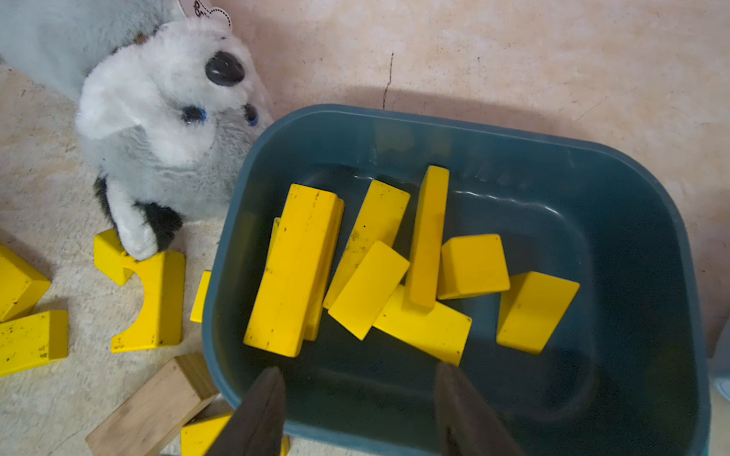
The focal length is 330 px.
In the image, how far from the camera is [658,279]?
189 millimetres

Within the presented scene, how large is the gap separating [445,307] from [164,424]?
17.5 cm

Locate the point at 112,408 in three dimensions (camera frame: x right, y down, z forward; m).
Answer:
(-0.164, 0.109, 0.217)

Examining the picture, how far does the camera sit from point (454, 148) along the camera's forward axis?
213mm

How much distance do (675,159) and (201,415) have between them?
39.0 cm

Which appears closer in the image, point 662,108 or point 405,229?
point 405,229

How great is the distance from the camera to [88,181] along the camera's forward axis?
25.5 cm

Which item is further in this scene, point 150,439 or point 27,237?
point 27,237

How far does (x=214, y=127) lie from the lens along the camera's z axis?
18.2cm

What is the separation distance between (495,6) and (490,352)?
28.6 cm

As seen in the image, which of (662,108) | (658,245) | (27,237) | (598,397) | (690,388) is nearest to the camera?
(690,388)

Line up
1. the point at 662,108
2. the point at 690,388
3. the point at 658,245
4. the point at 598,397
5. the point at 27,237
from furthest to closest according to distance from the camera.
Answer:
the point at 662,108 > the point at 27,237 > the point at 598,397 > the point at 658,245 > the point at 690,388

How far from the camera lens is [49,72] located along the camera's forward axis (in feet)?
0.649

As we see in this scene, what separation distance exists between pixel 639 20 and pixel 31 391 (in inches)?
22.02

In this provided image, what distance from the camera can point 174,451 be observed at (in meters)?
0.210

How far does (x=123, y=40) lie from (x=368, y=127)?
0.496 ft

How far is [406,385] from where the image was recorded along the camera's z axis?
219 millimetres

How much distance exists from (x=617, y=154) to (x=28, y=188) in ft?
1.364

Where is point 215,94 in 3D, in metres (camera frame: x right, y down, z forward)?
(-0.084, -0.070, 0.179)

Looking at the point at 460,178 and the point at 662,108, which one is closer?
the point at 460,178

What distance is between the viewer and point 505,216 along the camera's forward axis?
248 mm

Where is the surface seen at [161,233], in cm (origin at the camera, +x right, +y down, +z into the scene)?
(-11.7, 0.3, 18.7)

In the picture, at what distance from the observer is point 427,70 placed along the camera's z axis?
0.938 ft
